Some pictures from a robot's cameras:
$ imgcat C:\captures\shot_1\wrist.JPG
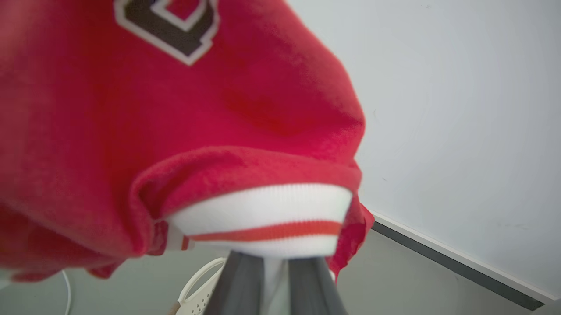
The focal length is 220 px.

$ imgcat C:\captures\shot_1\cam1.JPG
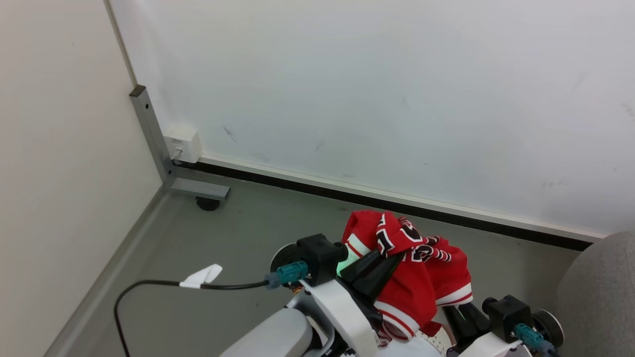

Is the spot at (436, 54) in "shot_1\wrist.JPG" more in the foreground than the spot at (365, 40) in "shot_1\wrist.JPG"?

yep

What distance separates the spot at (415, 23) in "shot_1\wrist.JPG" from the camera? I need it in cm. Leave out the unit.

43.1

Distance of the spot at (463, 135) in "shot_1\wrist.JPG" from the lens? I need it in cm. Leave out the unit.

46.0

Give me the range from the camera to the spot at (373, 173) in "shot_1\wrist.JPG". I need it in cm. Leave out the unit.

65.3

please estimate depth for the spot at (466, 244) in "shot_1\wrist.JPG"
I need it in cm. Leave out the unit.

55.3

